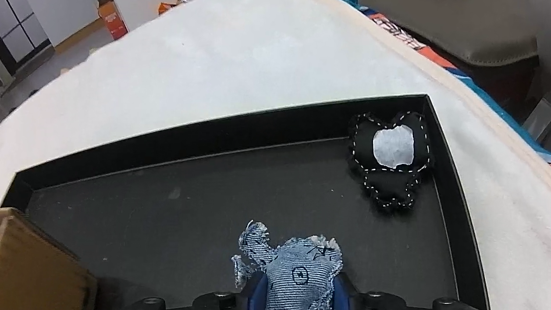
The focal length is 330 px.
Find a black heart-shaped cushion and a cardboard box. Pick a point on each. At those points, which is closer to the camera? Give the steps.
Black heart-shaped cushion: at (390, 161), depth ≈ 18.1 cm
Cardboard box: at (24, 284), depth ≈ 11.7 cm
Depths: 11.7 < 18.1
Closer: cardboard box
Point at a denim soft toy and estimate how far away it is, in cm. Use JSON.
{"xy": [291, 297], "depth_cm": 12.3}
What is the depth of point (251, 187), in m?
0.207
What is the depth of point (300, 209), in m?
0.193
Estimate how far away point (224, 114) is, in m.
0.264
